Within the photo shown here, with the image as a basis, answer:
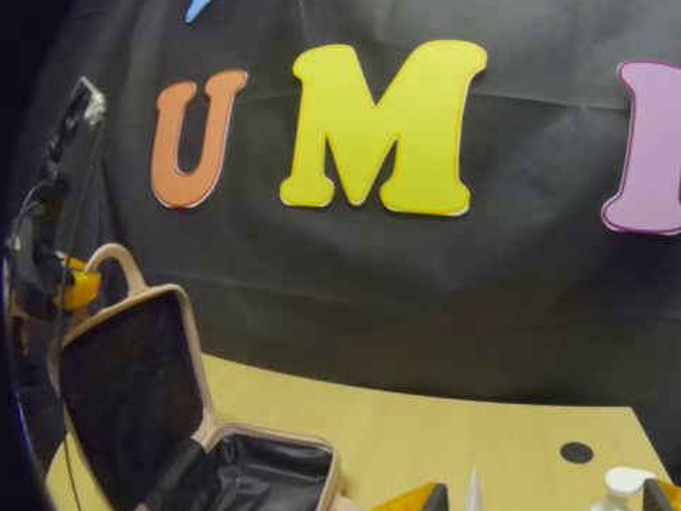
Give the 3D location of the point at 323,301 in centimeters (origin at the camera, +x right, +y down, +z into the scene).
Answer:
(-3.1, 9.0, 84.2)

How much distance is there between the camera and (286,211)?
0.847 meters

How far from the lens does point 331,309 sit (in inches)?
32.96

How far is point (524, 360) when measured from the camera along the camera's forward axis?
72.5cm

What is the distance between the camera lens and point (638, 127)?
1.920 ft

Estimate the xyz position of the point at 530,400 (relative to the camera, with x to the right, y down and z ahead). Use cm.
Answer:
(32.5, 28.9, 73.7)

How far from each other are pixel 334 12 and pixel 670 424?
1081 millimetres

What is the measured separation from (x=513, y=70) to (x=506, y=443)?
0.664 metres

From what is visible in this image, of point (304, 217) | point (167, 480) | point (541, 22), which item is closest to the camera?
point (167, 480)

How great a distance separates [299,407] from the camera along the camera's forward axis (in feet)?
2.595

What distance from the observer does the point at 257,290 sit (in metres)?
0.898

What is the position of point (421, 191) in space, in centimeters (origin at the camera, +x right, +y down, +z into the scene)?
(12.4, -11.4, 72.9)

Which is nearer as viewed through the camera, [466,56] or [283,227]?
[466,56]

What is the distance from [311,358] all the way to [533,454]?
0.453 meters

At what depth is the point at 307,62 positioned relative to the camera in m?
0.797

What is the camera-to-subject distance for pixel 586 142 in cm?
61.5

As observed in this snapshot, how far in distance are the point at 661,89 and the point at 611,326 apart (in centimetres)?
45.7

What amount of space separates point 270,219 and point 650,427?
830mm

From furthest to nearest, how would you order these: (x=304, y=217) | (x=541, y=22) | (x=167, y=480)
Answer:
(x=304, y=217), (x=541, y=22), (x=167, y=480)

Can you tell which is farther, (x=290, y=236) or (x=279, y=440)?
(x=290, y=236)

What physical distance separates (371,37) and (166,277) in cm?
66.1

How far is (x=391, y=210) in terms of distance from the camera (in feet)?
2.488

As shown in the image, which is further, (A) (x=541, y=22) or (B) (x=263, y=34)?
(B) (x=263, y=34)
